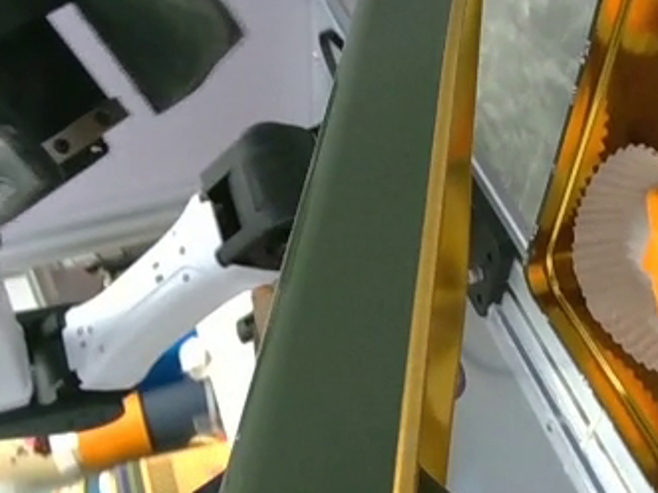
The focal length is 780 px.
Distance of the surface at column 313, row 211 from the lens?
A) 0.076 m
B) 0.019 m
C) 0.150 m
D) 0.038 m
A)
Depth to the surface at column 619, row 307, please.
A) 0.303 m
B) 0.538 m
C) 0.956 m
A)
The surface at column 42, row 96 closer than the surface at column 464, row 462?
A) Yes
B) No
A)
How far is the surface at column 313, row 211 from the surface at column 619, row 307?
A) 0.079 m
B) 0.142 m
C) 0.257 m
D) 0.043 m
C)
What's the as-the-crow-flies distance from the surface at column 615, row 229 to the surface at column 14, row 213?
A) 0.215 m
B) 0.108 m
A)
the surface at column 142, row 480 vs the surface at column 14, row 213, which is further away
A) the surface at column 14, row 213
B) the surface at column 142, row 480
B)
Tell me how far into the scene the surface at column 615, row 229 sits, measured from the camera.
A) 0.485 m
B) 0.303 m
B)
